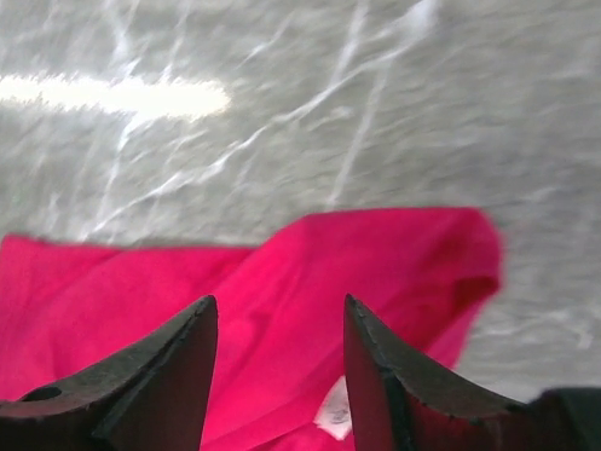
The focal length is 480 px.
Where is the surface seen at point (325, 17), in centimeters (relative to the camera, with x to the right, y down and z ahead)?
(1.2, -9.6, 22.5)

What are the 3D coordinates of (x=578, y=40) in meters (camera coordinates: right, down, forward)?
(0.129, -0.086, 0.224)

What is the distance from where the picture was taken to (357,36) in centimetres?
22.6

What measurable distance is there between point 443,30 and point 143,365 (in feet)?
0.669

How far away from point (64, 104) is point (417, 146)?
0.573 ft

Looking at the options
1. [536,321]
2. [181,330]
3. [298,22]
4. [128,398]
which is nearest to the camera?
[128,398]

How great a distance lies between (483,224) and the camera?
8.86 inches

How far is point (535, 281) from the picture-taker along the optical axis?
0.245m

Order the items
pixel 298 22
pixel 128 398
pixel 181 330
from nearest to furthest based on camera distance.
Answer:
pixel 128 398 < pixel 181 330 < pixel 298 22

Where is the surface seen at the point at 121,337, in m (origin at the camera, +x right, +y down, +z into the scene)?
(-0.095, 0.060, 0.247)

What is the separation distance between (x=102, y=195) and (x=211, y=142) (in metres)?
0.063

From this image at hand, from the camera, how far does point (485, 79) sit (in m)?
0.228

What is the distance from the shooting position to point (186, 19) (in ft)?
0.742

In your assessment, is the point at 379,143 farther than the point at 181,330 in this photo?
Yes

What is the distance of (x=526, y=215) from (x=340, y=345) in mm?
114

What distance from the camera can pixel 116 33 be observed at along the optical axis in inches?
8.97

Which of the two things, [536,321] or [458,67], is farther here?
[536,321]

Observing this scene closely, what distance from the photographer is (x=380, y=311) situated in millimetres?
229

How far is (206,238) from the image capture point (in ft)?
0.804

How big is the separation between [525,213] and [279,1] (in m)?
0.157

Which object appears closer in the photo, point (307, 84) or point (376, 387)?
point (376, 387)

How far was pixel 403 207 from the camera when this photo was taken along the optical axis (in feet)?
0.788

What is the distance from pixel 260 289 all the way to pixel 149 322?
6.3 cm
